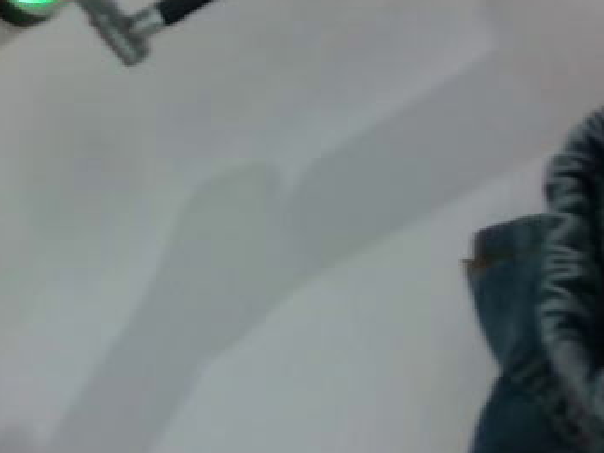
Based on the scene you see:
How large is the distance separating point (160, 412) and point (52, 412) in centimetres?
7.1

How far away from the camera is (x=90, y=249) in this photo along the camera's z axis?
526mm

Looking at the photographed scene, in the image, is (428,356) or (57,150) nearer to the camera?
(428,356)

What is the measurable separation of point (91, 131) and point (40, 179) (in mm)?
42

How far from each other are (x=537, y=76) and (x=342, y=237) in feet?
0.324

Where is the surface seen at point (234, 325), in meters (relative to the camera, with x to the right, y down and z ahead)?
(-0.029, 0.042, 0.440)

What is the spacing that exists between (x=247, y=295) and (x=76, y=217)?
0.477ft

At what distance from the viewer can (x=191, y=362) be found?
17.49 inches

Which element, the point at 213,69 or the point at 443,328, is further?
the point at 213,69

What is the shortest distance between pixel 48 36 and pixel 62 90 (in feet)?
0.194

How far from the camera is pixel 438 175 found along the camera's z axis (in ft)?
1.371

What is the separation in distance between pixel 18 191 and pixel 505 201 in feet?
1.023

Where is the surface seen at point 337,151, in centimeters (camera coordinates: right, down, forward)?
(1.5, -3.3, 45.8)

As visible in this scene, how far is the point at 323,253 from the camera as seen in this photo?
43.2 cm

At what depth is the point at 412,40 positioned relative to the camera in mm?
465

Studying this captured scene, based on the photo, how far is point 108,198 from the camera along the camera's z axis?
1.763ft

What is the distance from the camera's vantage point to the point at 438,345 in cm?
37.8

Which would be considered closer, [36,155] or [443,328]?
[443,328]

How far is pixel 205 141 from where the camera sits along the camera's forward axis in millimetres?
515

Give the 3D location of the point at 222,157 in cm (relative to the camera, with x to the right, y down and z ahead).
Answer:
(-3.9, -3.4, 50.1)

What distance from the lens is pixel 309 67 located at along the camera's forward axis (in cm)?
49.7
